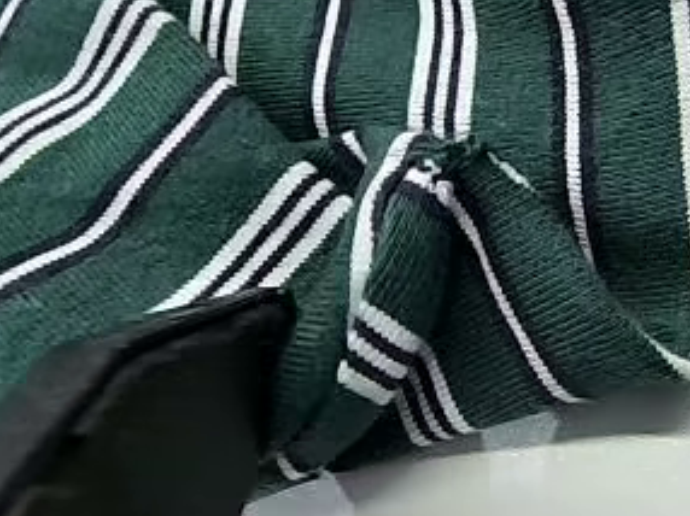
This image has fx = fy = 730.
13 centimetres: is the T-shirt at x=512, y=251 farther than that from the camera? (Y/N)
N

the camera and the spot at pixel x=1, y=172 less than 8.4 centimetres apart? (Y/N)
N

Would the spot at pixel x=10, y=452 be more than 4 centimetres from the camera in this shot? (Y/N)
Y

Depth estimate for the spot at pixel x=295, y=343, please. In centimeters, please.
9.6 centimetres

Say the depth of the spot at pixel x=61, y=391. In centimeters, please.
7.0 centimetres

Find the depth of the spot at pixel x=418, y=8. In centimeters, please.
11.9 centimetres

